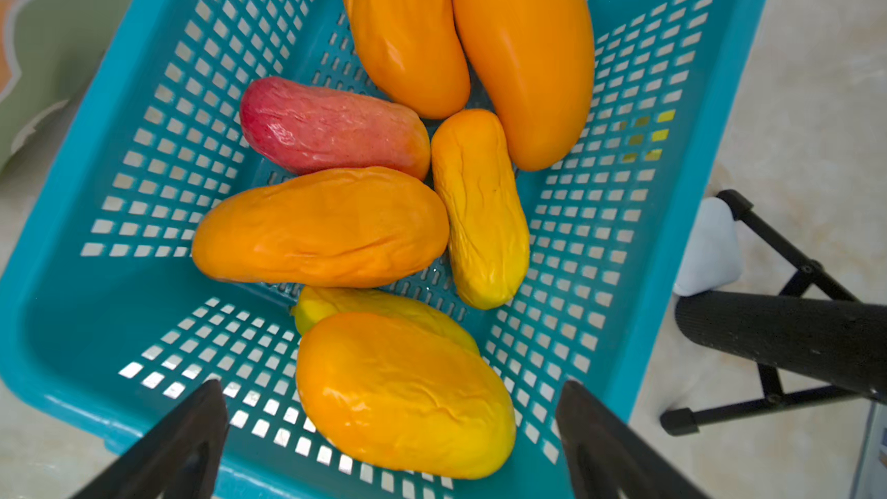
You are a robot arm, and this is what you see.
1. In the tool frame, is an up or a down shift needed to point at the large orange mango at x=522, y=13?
up
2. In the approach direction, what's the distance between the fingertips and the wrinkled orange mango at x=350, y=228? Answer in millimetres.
93 millimetres
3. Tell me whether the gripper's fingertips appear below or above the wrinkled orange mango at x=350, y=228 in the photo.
below
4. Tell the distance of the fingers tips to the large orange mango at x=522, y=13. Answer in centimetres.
20.1 centimetres
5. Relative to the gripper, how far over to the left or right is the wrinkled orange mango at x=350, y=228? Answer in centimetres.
left by 2.5 centimetres
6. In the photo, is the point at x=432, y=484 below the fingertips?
yes
